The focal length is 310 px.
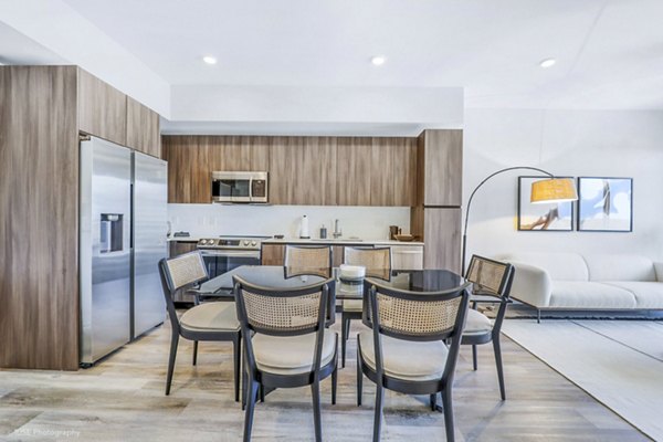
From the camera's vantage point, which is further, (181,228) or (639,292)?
(181,228)

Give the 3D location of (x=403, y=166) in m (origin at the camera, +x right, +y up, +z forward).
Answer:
(1.00, 0.76, 4.32)

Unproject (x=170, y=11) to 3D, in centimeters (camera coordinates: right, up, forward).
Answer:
(-123, 160, 239)

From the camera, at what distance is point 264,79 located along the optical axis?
3.58 metres

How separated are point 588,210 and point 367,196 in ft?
10.4

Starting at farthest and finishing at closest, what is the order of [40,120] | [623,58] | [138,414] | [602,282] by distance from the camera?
1. [602,282]
2. [623,58]
3. [40,120]
4. [138,414]

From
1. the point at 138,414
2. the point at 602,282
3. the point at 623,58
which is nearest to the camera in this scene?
the point at 138,414

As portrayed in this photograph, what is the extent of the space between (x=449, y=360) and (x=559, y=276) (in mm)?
3668

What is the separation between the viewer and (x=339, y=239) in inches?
171

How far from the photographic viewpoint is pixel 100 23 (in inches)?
101

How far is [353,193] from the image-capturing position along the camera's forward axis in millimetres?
4344

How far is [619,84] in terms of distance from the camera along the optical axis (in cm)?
365

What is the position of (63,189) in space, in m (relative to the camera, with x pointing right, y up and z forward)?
(-2.03, 0.24, 2.36)

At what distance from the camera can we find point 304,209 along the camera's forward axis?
4656 mm

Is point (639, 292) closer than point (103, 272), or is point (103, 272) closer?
point (103, 272)

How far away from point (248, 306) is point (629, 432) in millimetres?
2262

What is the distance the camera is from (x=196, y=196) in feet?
14.4

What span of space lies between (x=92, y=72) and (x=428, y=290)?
10.4 ft

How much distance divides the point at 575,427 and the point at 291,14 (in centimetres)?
334

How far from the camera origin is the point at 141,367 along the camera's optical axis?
2.46m

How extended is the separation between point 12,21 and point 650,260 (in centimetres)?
701

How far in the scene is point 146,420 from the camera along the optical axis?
184 cm

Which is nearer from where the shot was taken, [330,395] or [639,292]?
[330,395]
